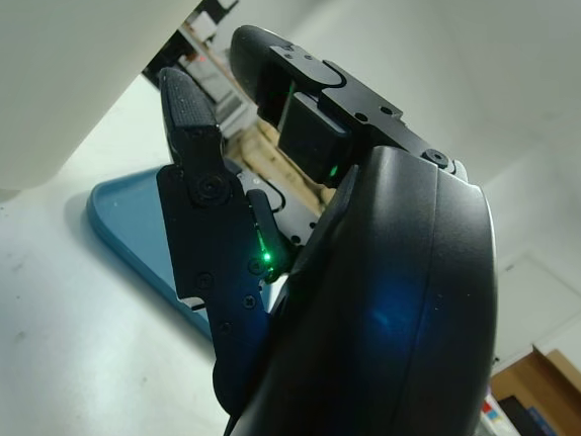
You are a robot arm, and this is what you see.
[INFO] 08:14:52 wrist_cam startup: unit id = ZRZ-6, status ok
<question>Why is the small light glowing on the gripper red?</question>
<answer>It's green, not red.</answer>
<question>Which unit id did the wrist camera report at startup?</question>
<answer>The wrist camera reported the unit id ZRZ-6.</answer>
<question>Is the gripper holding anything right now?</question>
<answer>No, nothing that can be seen.</answer>
<question>Between the spot at <58, 61> and the spot at <133, 233>, what's the distance?</question>
<answer>4.9 inches.</answer>
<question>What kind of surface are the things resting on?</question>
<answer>They are on a smooth white surface, like a tabletop.</answer>
